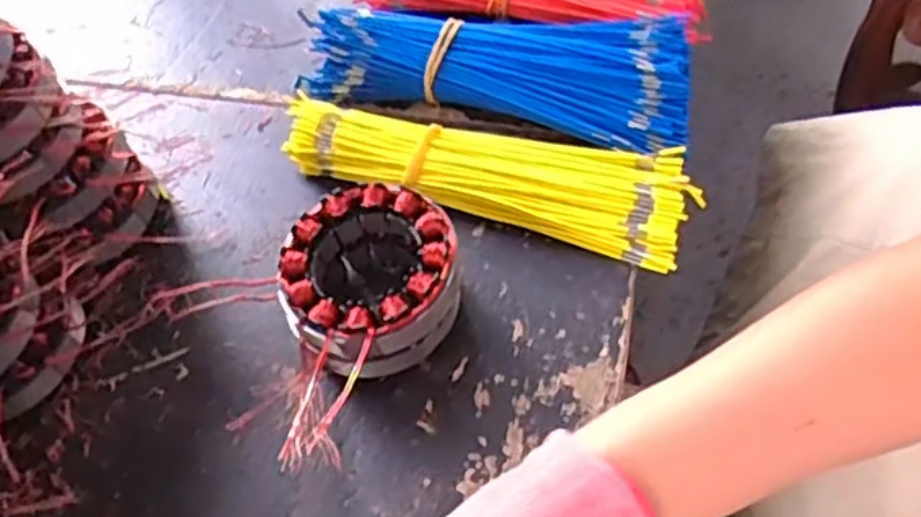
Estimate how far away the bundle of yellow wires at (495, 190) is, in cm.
49.6
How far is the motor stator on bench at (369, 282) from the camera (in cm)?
42.3
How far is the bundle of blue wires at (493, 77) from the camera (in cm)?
53.0
